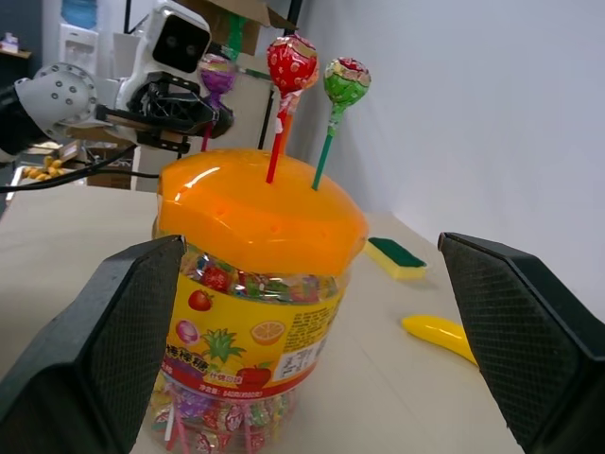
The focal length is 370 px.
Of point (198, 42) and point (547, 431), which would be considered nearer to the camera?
point (547, 431)

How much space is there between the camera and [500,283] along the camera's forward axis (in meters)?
0.074

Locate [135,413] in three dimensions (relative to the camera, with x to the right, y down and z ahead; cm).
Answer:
(-3.0, 3.6, 7.0)

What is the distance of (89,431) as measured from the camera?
0.193ft

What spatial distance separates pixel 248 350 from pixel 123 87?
9.75 inches

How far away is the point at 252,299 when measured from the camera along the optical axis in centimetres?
20.7

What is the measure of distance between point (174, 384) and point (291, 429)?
0.425ft

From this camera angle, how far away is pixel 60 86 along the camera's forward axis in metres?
0.336

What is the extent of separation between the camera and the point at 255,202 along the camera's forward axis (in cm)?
20.6

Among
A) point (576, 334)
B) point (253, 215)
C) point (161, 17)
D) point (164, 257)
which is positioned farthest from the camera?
point (161, 17)

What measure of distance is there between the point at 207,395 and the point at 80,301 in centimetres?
19.5

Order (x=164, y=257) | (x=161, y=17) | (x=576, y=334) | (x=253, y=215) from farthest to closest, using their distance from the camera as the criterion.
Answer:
(x=161, y=17) > (x=253, y=215) > (x=164, y=257) > (x=576, y=334)

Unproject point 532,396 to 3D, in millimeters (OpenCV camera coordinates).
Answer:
(42, 31, 66)

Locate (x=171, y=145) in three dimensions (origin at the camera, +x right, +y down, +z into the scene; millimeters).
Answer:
(-104, -67, 310)

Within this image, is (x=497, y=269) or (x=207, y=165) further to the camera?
(x=207, y=165)

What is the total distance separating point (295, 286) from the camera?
217mm

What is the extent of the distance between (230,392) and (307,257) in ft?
0.334

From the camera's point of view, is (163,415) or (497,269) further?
(163,415)

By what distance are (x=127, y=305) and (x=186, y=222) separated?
143 mm

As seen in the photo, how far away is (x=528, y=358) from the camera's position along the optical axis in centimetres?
6.6

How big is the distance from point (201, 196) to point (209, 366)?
4.05 inches

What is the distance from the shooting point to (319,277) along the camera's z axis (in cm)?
22.1

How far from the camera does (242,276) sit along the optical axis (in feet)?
0.682
